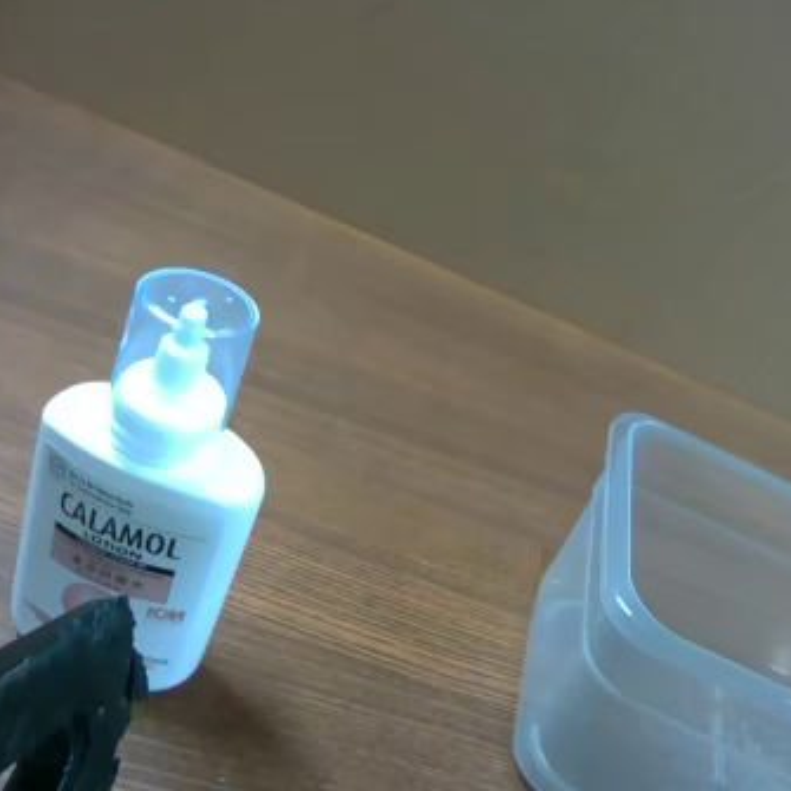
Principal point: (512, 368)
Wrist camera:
Tell me where the small white Calamol bottle is, measured from the fingertips: x, y, z in inches, camera axes x right, y down, z forward. -> -3.6, -0.2, 3.9
